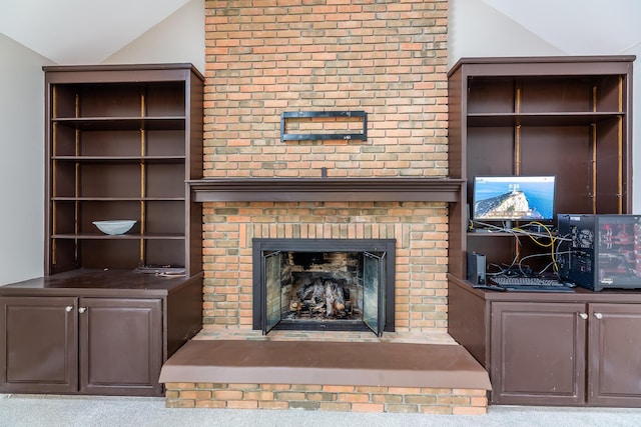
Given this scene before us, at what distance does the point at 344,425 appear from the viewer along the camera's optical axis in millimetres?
1768

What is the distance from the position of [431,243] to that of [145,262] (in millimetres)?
2452

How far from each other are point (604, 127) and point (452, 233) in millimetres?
1476

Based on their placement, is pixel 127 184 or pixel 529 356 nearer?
pixel 529 356

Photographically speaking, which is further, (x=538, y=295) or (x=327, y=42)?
(x=327, y=42)

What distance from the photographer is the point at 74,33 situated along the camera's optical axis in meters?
2.35

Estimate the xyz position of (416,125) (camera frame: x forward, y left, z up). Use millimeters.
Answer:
(2449, -786, 724)

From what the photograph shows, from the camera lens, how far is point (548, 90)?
2469mm

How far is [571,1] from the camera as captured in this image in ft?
7.28

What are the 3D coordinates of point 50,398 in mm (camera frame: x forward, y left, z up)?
(2012, 1822, -1251)

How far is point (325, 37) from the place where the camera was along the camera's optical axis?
2469 millimetres

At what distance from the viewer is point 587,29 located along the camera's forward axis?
233 cm

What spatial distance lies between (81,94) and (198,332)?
228 centimetres

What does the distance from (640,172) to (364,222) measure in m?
2.02

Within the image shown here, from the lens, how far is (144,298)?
1.97m

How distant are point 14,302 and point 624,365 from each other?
395 centimetres

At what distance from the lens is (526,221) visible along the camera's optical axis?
2473 millimetres

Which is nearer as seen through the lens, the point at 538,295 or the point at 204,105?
the point at 538,295

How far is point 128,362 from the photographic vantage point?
1.97 metres

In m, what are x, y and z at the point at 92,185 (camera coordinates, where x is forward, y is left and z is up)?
(2.63, 2.01, 0.25)

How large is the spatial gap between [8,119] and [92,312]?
1502 millimetres
